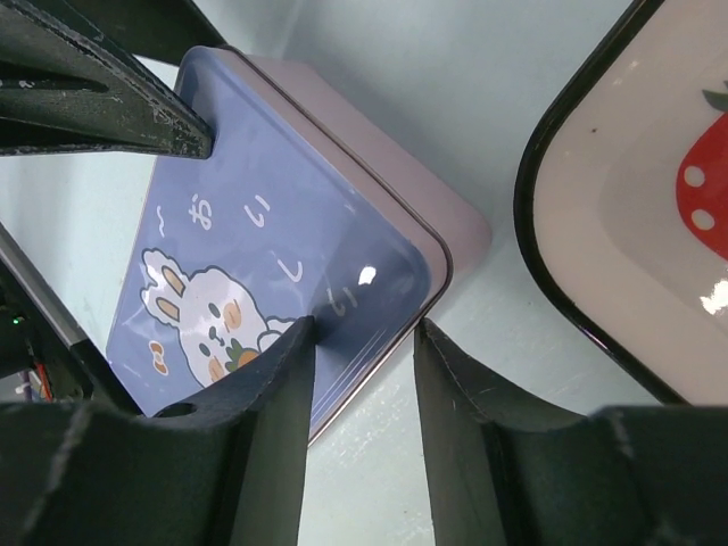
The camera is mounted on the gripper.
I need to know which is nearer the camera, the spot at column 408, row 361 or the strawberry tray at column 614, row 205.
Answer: The strawberry tray at column 614, row 205 is nearer.
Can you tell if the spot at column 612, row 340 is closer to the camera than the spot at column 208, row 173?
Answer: Yes
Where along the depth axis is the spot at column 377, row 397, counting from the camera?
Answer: The depth is 21.3 centimetres.
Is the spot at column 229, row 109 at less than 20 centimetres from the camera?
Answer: Yes
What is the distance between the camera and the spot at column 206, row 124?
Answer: 15.1 centimetres, roughly.
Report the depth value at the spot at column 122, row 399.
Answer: 38.6 centimetres.
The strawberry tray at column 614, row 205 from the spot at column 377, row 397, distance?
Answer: 13.2 centimetres
